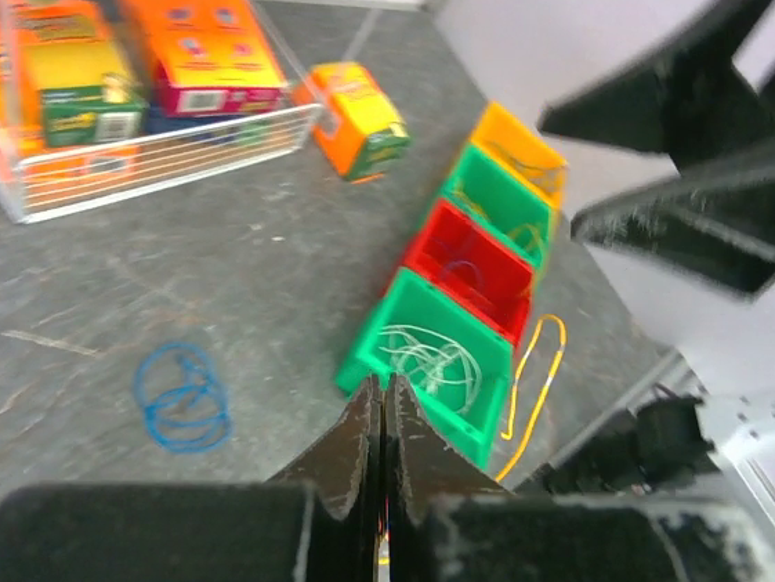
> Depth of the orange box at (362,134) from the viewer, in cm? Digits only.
60.4
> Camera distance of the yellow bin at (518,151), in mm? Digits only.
776
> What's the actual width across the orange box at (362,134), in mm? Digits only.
99
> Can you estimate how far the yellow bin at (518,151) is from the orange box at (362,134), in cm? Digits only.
27.8
